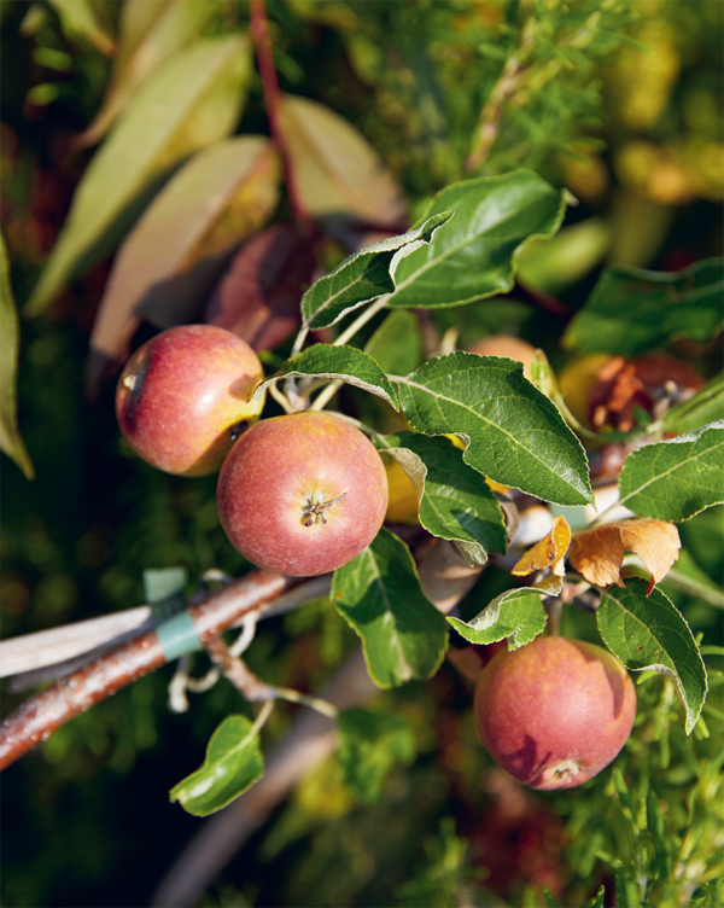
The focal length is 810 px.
Ignore everything else; how wide is the yellowing leaf located at (187, 239)?
A: 71 millimeters
B: 112 millimeters
C: 45 millimeters
C

Ignore everything else; how wide is the red apple located at (302, 494)?
A: 28 millimeters
B: 115 millimeters
C: 57 millimeters
C

Between the yellowing leaf located at (187, 239) and the leaf with pale midrib located at (500, 424), what's the distance?
A: 196 millimeters
B: 119 millimeters
A

Can u tell how long the leaf with pale midrib located at (500, 424) is
A: 17 millimeters
B: 72 millimeters
C: 36 millimeters
B

Okay, and how long is the yellowing leaf located at (187, 239)?
A: 62 millimeters
B: 132 millimeters
C: 282 millimeters
D: 29 millimeters
B

Do you think the red apple located at (302, 494) or the yellowing leaf located at (187, 239) is closer to the camera?
A: the red apple
B: the yellowing leaf
A

